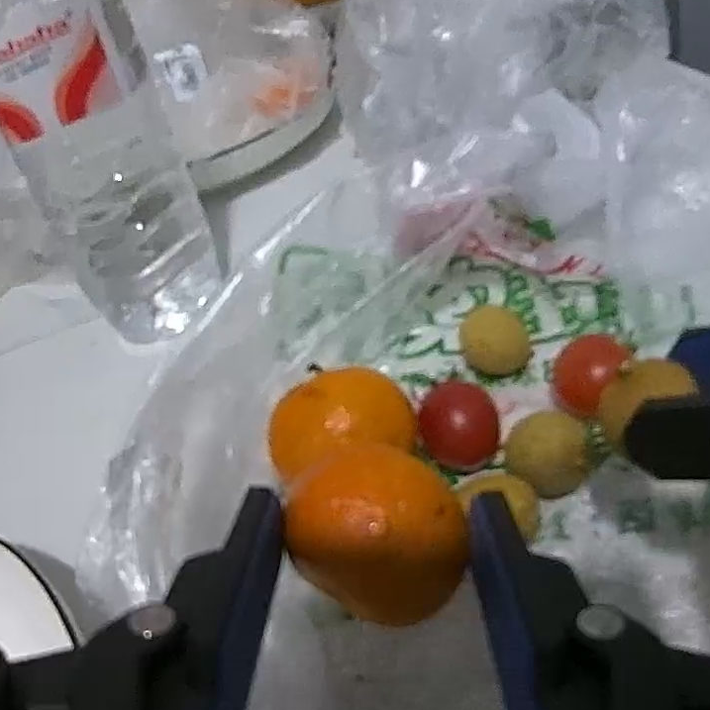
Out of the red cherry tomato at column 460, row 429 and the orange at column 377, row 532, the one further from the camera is the red cherry tomato.
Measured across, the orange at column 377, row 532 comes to 0.038 m.
